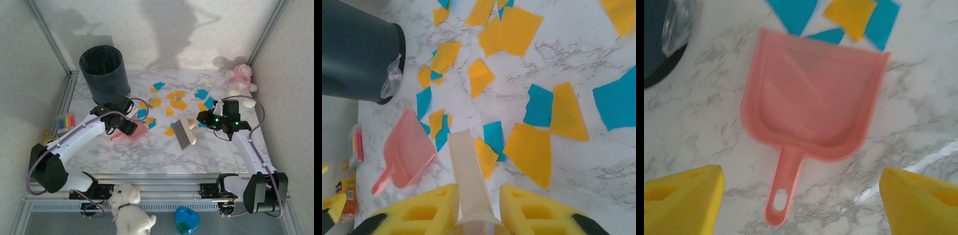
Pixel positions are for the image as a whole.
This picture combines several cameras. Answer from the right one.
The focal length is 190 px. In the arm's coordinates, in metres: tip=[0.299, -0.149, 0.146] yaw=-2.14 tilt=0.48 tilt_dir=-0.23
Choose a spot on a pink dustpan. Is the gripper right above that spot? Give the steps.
Pink dustpan: at (813, 98)
Going straight down, the gripper lands at: (822, 135)
Gap right in the image ≈ -0.011 m
Gap up in the image ≈ 0.043 m
Image right, in the arm's axes = (cos(yaw), sin(yaw)) = (cos(-2.14), sin(-2.14)) = (-0.539, -0.842)
Image up, in the arm's axes = (-sin(yaw), cos(yaw)) = (0.842, -0.539)
Move = gap right * image right + gap up * image up = -0.011 * (-0.539, -0.842) + 0.043 * (0.842, -0.539) = (0.042, -0.014) m
Target = tip + move = (0.299, -0.149) + (0.042, -0.014) = (0.341, -0.163) m
Distance to move = sqrt(0.042^2 + (-0.014)^2) = 0.044 m
Lined up (within 0.02 m)? 0.044 >= 0.02, so no
